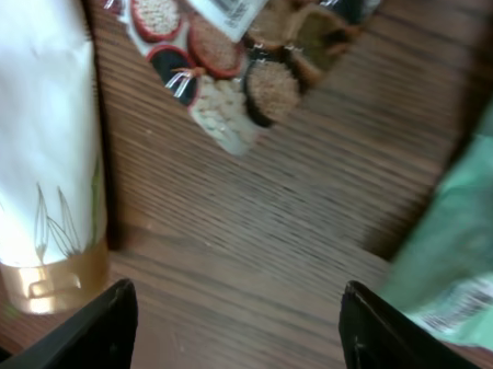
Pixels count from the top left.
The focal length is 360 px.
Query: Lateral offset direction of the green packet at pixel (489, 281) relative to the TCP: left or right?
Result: right
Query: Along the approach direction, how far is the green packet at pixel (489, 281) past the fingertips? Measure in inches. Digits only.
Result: 0.3
